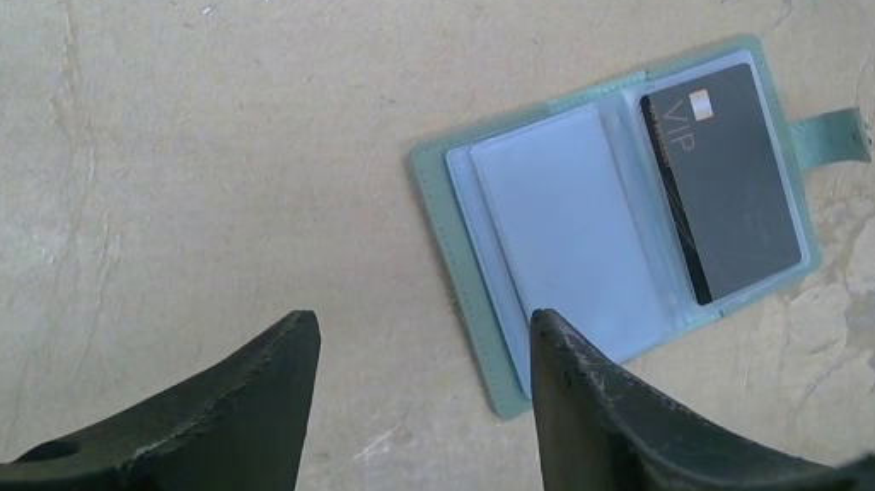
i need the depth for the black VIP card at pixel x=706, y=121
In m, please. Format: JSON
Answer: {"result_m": 0.260}
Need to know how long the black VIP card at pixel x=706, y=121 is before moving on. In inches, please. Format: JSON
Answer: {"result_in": 3.3}
